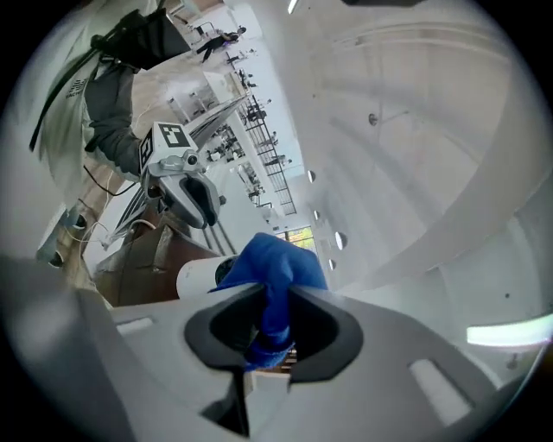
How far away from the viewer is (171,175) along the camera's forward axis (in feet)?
0.56

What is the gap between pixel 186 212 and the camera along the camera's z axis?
170 mm

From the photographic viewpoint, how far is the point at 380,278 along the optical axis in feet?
3.88

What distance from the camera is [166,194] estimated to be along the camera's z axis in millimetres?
164

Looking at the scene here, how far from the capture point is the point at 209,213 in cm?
20.6

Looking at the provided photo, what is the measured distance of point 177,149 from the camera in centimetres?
18.0

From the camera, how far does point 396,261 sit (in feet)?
2.85

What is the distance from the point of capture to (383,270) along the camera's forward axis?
1121mm
